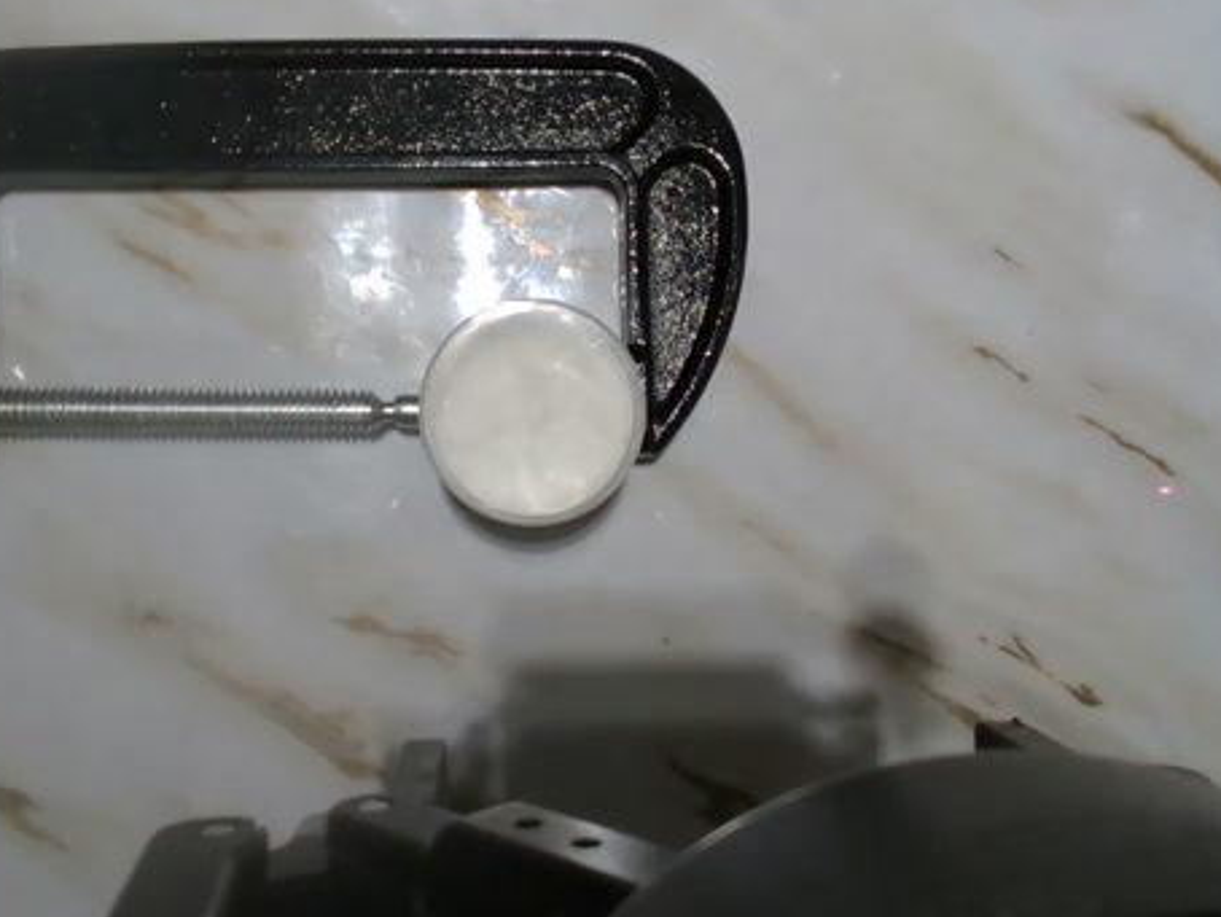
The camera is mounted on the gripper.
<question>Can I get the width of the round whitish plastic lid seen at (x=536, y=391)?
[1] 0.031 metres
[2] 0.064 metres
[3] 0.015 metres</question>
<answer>[2]</answer>
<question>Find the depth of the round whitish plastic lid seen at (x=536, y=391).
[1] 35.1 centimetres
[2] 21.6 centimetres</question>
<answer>[1]</answer>
